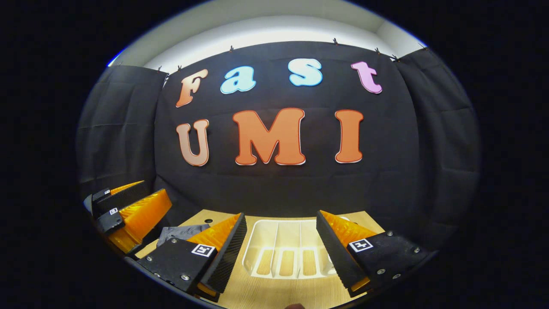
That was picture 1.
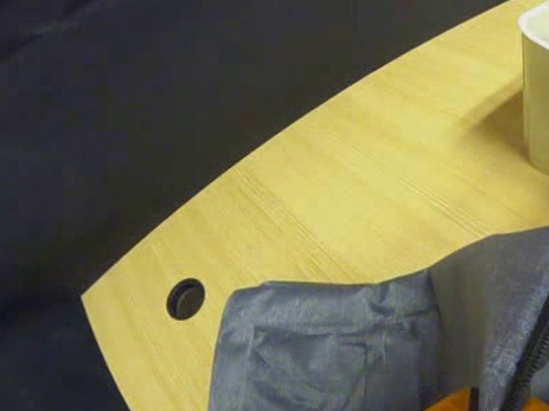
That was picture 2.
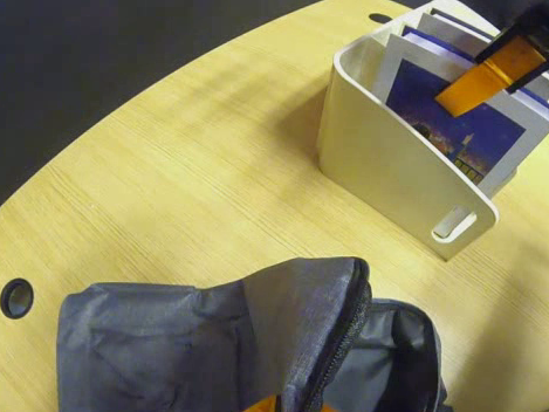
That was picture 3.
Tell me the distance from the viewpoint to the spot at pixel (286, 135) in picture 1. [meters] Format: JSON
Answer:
{"estimate_m": 0.620}
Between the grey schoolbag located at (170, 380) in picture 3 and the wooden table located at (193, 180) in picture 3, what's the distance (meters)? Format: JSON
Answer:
{"estimate_m": 0.279}
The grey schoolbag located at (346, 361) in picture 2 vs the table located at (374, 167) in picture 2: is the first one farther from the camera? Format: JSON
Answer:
{"estimate": false}
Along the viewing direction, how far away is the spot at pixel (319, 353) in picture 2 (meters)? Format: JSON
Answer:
{"estimate_m": 0.366}
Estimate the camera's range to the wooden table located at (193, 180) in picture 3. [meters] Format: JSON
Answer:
{"estimate_m": 0.481}
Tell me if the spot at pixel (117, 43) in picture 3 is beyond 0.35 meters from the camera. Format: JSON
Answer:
{"estimate": true}
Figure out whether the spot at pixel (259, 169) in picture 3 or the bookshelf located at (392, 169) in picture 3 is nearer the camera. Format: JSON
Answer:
{"estimate": "bookshelf located at (392, 169) in picture 3"}
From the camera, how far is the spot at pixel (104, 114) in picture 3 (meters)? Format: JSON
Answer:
{"estimate_m": 0.527}
